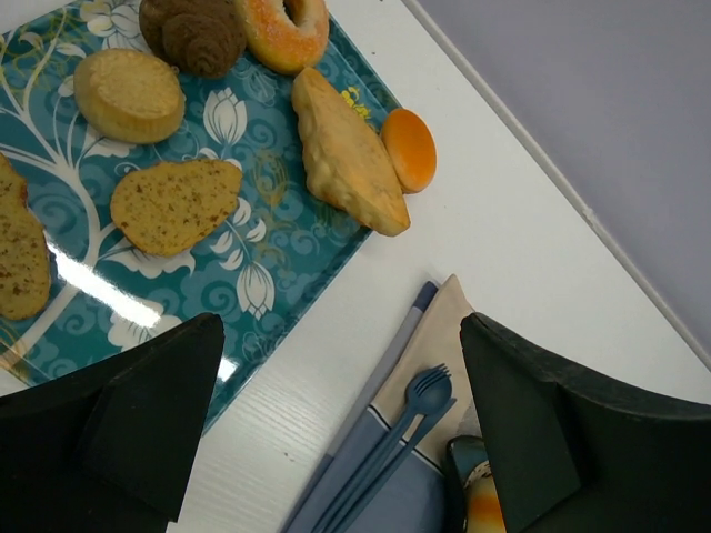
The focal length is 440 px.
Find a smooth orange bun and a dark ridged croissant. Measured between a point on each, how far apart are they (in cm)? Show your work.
Smooth orange bun: at (406, 136), depth ~ 38.9 cm
Dark ridged croissant: at (196, 36), depth ~ 28.0 cm
Gap across the image ~ 15.1 cm
Depth gap = 38.9 - 28.0 = 10.9 cm
Straight-line distance = sqrt(gap across the image**2 + depth gap**2) = sqrt(15.1**2 + 10.9**2) = 18.6 cm
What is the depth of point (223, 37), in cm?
28.8
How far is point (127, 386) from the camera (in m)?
0.087
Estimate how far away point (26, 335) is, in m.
0.260
